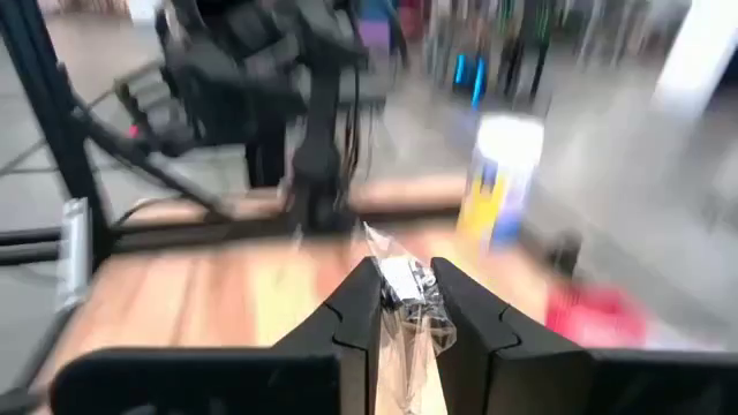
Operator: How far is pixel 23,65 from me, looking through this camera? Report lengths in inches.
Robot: ~17.5 inches
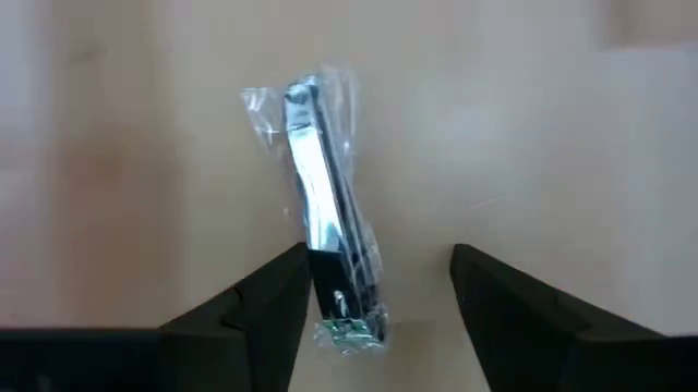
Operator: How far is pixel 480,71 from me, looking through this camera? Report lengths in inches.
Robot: ~4.0 inches
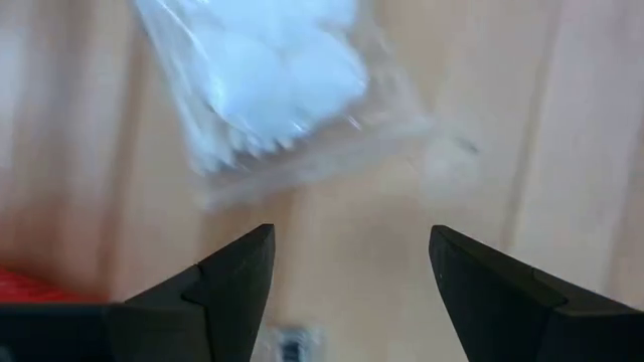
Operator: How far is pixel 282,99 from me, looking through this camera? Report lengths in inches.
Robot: ~4.7 inches
